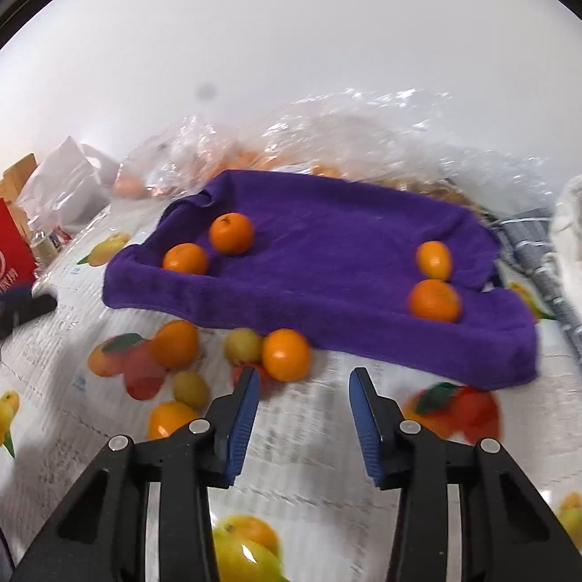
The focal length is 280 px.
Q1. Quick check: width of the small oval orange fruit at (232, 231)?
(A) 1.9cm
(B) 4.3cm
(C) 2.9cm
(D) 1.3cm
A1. (B)

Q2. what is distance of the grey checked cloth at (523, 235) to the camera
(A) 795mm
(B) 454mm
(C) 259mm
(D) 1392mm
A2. (C)

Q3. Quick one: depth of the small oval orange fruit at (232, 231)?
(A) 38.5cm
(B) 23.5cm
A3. (B)

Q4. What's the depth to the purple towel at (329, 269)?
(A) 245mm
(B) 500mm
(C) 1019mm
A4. (A)

